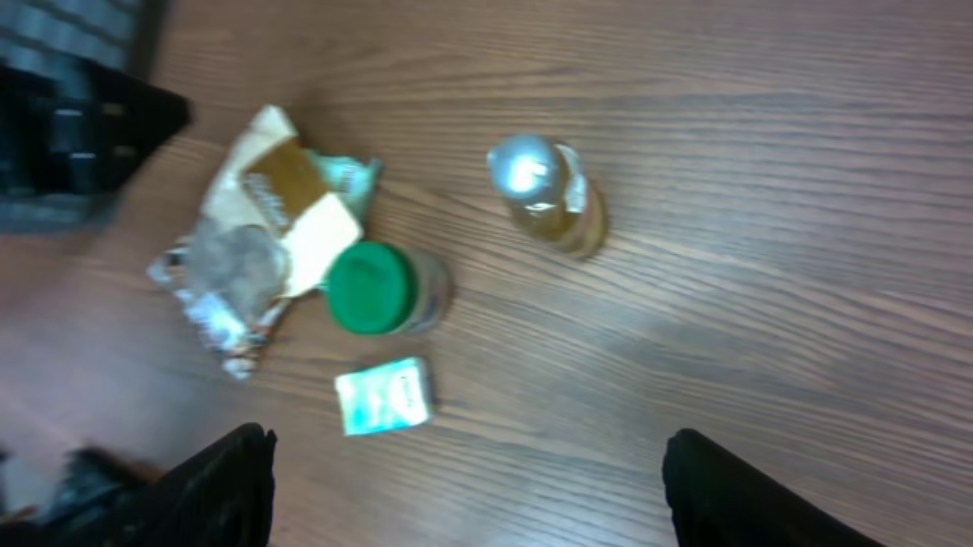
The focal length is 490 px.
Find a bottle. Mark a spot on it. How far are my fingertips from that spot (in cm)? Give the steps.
Where the fingertips would meet: at (480, 451), depth ≈ 9.5 cm
Bottle: at (552, 198), depth ≈ 24.0 cm
Ahead = object depth - fingertip depth = 24.0 - 9.5 = 14.5 cm
Right of the fingertips ≈ 3.5 cm
Down from the fingertips ≈ -7.0 cm
Distance = sqrt(ahead^2 + right^2 + down^2) = sqrt(14.5^2 + 3.5^2 + (-7.0)^2) = 16.5 cm
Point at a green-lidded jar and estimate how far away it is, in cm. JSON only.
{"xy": [386, 280], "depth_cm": 34.1}
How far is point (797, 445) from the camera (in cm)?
32.2
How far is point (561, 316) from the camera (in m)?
0.380
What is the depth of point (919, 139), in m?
0.309
